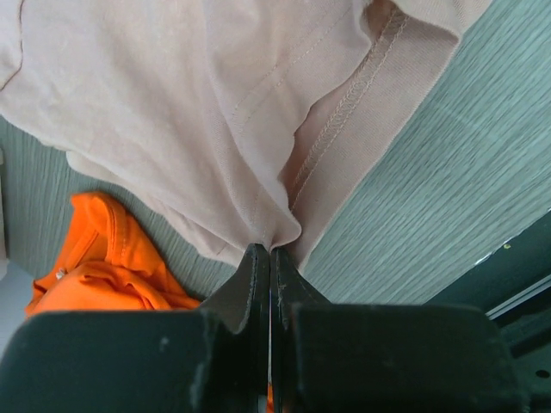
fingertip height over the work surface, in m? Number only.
0.057
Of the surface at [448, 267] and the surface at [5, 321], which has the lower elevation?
surface at [448, 267]
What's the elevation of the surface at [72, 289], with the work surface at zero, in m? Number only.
0.059
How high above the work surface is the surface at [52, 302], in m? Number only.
0.061
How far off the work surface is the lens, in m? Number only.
0.168
